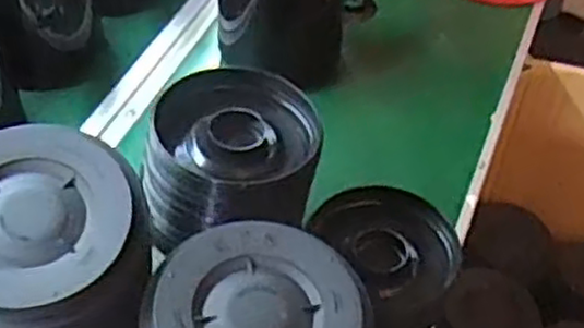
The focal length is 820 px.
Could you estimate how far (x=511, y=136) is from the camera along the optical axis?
3.402ft

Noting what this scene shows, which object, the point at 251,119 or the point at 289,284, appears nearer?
the point at 289,284

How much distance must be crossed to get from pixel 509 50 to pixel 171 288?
0.596 meters

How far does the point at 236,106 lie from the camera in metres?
0.609

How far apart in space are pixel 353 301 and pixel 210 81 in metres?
0.244

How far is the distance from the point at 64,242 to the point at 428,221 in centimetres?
33.2

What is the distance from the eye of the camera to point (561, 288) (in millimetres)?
1052

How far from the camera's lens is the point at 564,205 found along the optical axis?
41.99 inches

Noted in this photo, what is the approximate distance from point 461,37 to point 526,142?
7.15 inches

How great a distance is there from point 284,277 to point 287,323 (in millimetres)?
28

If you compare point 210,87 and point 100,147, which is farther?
point 210,87

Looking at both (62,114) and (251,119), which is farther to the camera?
(62,114)

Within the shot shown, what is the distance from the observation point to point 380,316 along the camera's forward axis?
637 mm

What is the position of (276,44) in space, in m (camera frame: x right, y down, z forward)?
(-0.015, -0.120, 0.813)

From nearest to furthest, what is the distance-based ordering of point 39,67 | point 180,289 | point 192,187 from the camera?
point 180,289
point 192,187
point 39,67

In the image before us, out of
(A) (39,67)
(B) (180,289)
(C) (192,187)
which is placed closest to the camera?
(B) (180,289)

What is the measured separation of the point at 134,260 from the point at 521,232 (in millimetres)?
734

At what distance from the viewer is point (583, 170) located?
3.377ft

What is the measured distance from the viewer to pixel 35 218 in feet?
1.429

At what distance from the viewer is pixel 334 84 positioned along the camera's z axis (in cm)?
86.4

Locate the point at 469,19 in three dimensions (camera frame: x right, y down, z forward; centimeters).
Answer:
(21.1, -17.2, 97.7)

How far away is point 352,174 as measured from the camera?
79.8 cm

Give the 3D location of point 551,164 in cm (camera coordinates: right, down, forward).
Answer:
(32.7, 0.0, 104.1)
